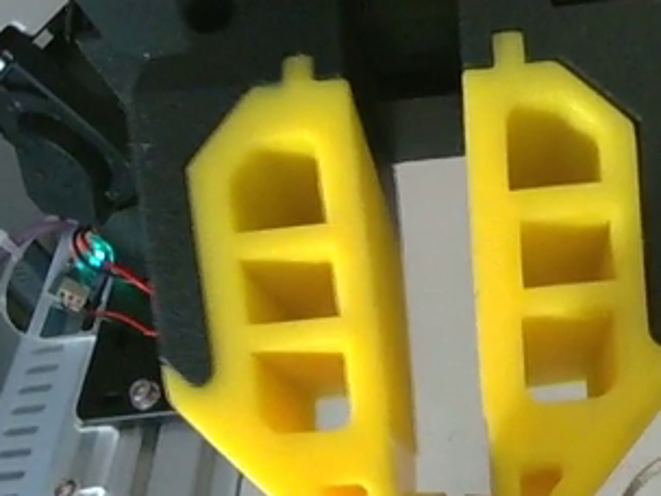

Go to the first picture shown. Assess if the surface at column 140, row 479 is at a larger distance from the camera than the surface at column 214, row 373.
Yes.

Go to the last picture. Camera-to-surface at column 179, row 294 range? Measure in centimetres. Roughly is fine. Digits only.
10

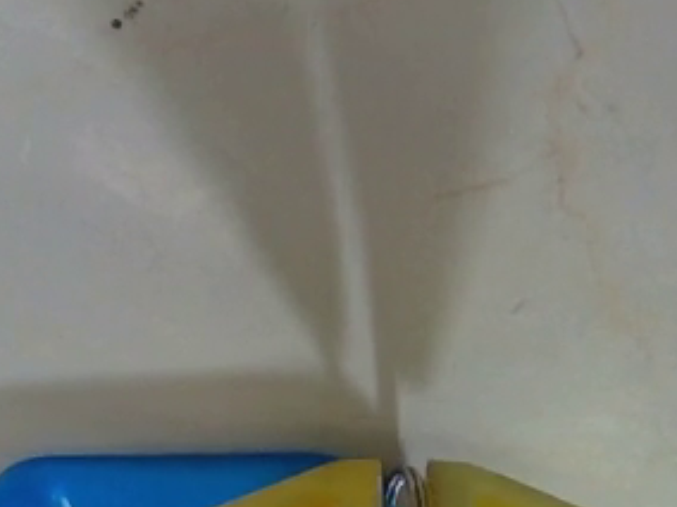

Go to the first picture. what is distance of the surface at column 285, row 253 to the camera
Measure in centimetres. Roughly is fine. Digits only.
10

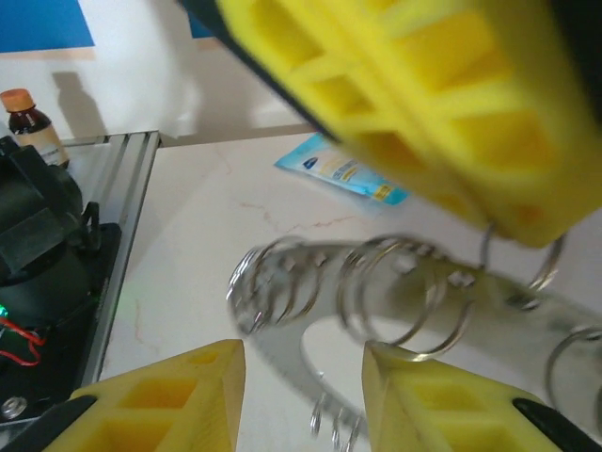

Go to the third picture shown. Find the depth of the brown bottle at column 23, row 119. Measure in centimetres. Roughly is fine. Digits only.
42

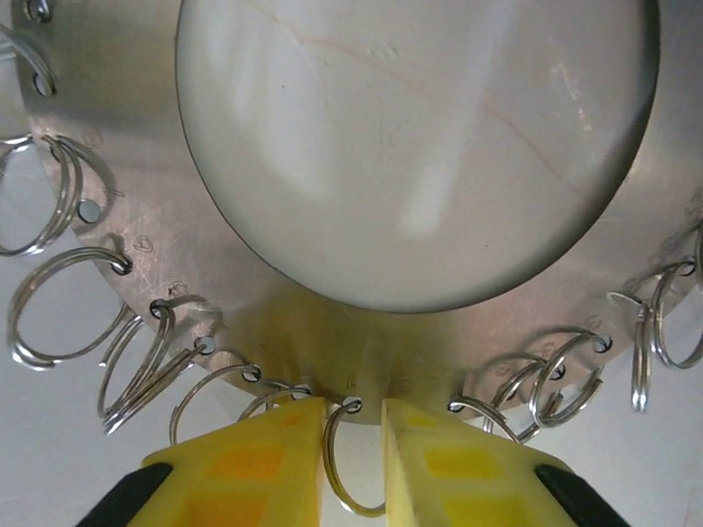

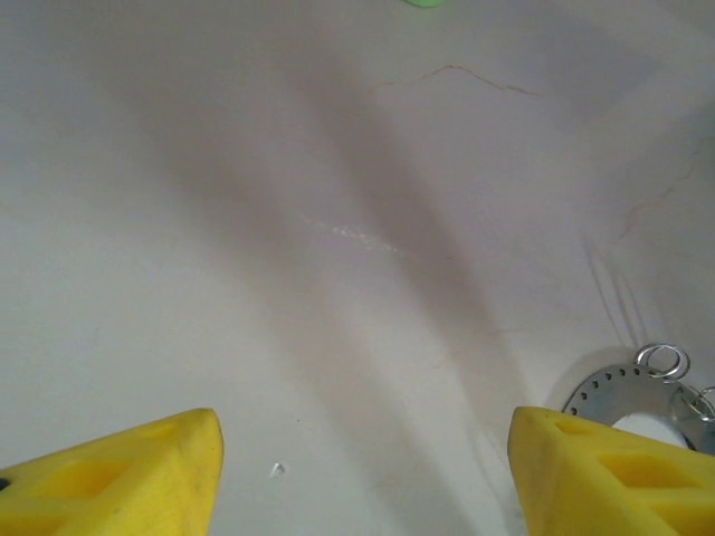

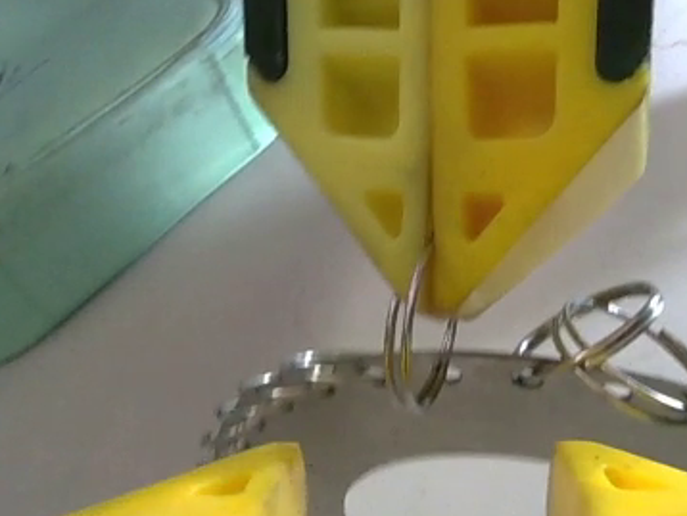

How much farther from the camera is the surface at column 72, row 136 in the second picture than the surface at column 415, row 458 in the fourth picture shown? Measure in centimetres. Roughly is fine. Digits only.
2

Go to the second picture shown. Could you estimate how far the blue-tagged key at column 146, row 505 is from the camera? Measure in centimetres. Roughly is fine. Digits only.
10

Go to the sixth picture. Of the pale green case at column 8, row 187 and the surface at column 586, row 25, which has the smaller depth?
surface at column 586, row 25

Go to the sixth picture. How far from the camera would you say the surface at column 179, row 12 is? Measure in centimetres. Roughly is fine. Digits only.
46

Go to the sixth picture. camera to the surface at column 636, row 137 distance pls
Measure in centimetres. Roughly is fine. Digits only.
9

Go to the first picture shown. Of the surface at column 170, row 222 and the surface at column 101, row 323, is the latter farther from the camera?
Yes.

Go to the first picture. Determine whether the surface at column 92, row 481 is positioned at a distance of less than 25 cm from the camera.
No.

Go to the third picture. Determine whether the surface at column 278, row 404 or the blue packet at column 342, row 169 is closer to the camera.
surface at column 278, row 404

